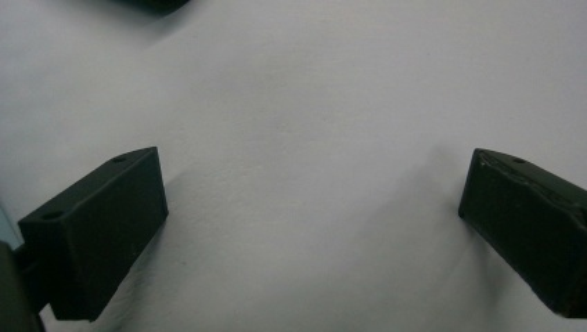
Prompt: Next, the distance between the spot at column 26, row 58 and the spot at column 68, row 103. Use mm. Just the number.
Response: 30

Prompt: Next, the distance between the spot at column 377, row 266 and the spot at column 385, row 114. Use mm. Just the number.
Response: 55

Prompt: Next, the distance between the spot at column 273, row 109 and the spot at column 356, row 251. Use mm. Just the number.
Response: 57

Prompt: Which is further into the scene, the spot at column 356, row 251 or the spot at column 26, row 58?
Response: spot at column 26, row 58

